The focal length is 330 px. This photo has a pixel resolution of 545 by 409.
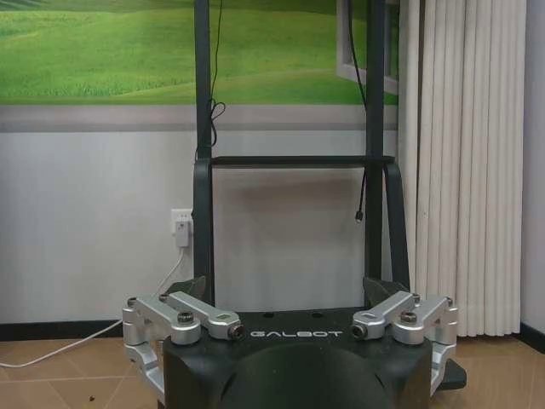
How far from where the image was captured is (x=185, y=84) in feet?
3.54

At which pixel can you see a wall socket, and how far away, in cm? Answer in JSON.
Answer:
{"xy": [180, 228], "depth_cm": 108.7}

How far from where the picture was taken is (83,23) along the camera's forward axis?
1.04m

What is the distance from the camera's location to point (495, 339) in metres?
1.10

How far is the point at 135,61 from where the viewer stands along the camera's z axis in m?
1.06

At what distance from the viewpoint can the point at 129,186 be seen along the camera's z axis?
1099 millimetres

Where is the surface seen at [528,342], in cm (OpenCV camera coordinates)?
(83.6, 43.2, 106.0)

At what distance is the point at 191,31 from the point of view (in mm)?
1067

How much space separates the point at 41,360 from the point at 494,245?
143.0cm

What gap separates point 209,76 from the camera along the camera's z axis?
3.116 ft

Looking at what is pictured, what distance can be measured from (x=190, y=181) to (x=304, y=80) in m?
0.51

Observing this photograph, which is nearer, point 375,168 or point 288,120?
point 375,168

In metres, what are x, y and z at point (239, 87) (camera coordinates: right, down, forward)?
(-0.092, -0.395, 1.094)

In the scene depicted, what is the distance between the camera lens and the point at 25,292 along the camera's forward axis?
43.54 inches

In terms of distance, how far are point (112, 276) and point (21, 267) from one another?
0.30m

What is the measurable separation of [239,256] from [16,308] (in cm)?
76.3
